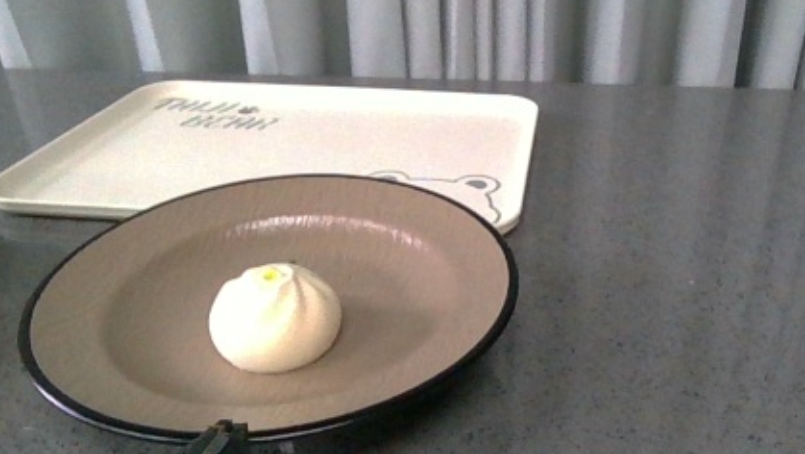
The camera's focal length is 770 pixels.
L/R of the plate located at (114, 341) w.r.t. gripper	left
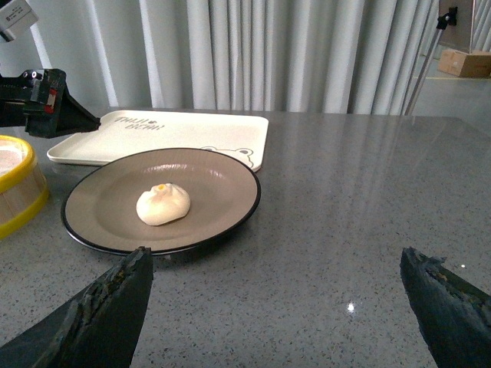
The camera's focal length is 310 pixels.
L/R of the plate located at (100, 216) w.r.t. gripper	left
